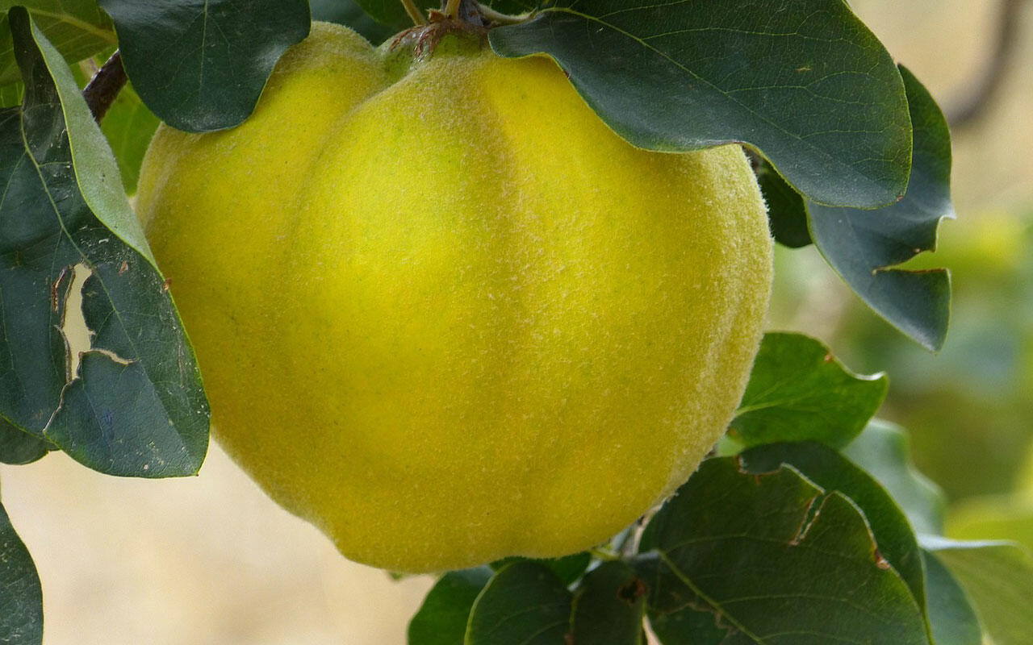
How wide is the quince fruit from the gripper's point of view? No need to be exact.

9 centimetres

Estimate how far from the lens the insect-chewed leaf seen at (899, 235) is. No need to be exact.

28 centimetres

